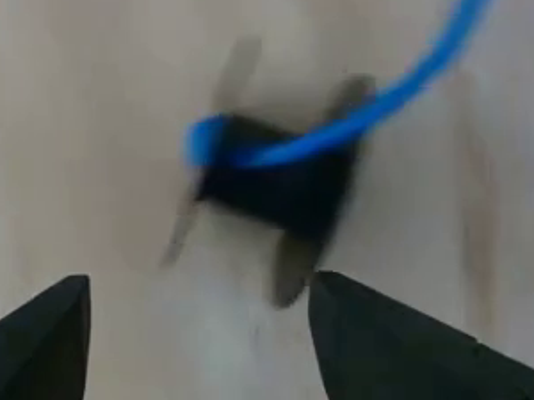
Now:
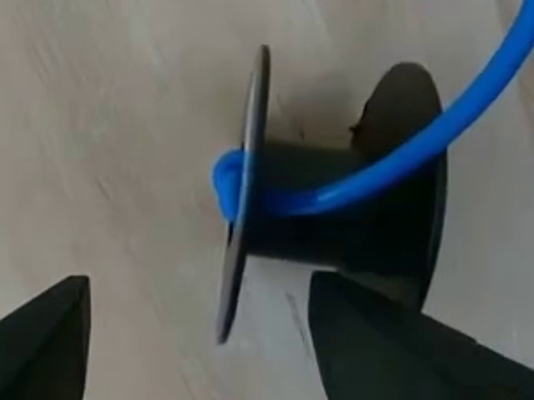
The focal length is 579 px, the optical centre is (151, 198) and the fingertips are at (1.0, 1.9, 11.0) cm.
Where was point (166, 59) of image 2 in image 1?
[173, 39]
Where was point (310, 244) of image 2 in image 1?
[252, 197]
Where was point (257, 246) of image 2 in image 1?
[212, 194]
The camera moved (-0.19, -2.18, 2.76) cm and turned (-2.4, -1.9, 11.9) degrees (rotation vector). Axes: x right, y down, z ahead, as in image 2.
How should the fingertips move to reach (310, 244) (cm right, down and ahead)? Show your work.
Match in image 1: (252, 197)
Lens distortion: small
Corrected for the turn = (252, 197) rotated by (2.4, 1.9, -11.9) degrees = (267, 150)
Disparity in y = 150 - 244 = -94 px
Pixels from centre = 150 - 198 = -48 px
Depth = (focal length × move down - pixels from centre × move ahead) / disparity = (579 × (-2.18) - (-48) × 2.76) / (-94) = (-1262.22 - (-132.48)) / (-94) = -1129.74 / (-94) = 12.0 cm
Right of the camera = (x - centre x) × depth / focal length = (310 - 151) × 12.0 / 579 = 3.3 cm
Down from the camera = (y - centre y) × depth / focal length = (244 - 198) × 12.0 / 579 = 1.0 cm
From the fingertips = (right, down, depth) - fingertips = (3.3, 1.0, 12.0) - (1.0, 1.9, 11.0) = (2.3, -0.9, 1.0) cm
Between the fingers? maybe
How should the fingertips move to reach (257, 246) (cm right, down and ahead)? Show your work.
Match in image 1: (212, 194)
Lens distortion: small
Corrected for the turn = (212, 194) rotated by (2.4, 1.9, -11.9) degrees = (227, 155)
Disparity in y = 155 - 246 = -91 px
Pixels from centre = 155 - 198 = -43 px
Depth = (focal length × move down - pixels from centre × move ahead) / disparity = (579 × (-2.18) - (-43) × 2.76) / (-91) = (-1262.22 - (-118.68)) / (-91) = -1143.54 / (-91) = 12.6 cm
Right of the camera = (x - centre x) × depth / focal length = (257 - 151) × 12.6 / 579 = 2.3 cm
Down from the camera = (y - centre y) × depth / focal length = (246 - 198) × 12.6 / 579 = 1.0 cm
From the fingertips = (right, down, depth) - fingertips = (2.3, 1.0, 12.6) - (1.0, 1.9, 11.0) = (1.3, -0.9, 1.6) cm
Between the fingers? no
